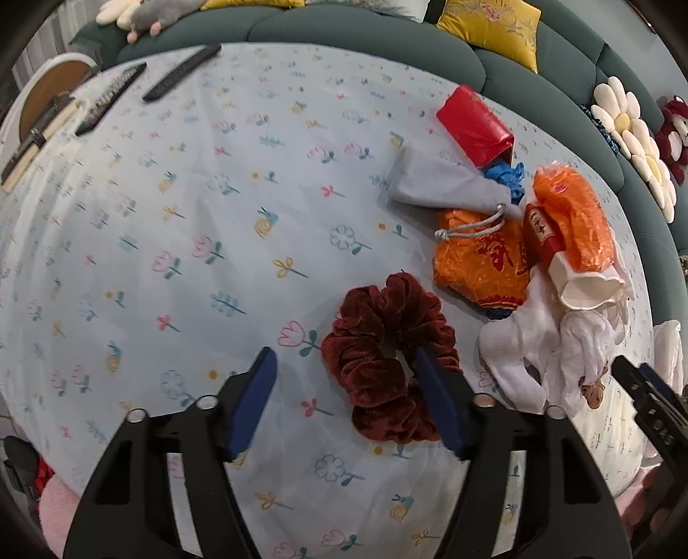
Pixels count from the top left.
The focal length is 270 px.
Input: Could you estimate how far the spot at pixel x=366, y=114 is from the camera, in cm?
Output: It's about 21.6 cm away.
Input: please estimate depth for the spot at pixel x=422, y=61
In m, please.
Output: Estimated at 0.506 m.
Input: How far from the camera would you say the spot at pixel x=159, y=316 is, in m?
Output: Roughly 0.128 m from the viewpoint.
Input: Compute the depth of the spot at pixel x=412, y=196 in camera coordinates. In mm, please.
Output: Looks like 167 mm.
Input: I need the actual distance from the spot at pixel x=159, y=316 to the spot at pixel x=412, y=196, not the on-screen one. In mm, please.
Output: ~178 mm
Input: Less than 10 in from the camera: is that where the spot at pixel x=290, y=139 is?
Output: Yes
